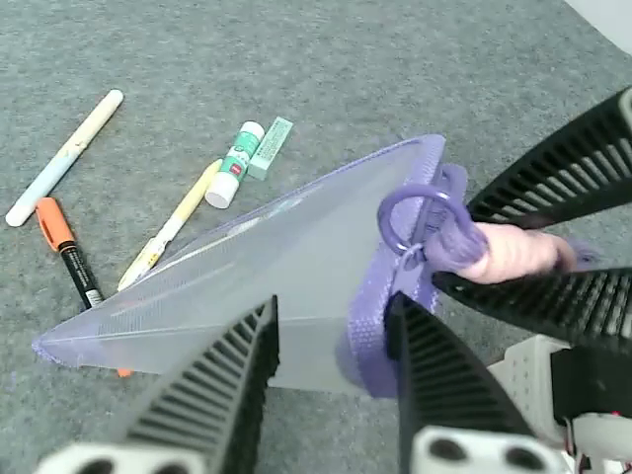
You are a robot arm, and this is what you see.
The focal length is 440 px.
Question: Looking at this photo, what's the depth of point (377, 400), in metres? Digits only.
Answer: 0.30

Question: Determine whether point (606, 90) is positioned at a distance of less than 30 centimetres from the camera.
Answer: no

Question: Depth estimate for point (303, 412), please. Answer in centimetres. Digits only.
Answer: 29

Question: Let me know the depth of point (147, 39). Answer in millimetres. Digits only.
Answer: 422

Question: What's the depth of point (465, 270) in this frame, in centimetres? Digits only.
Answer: 13

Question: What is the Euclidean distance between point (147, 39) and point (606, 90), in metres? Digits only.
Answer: 0.52

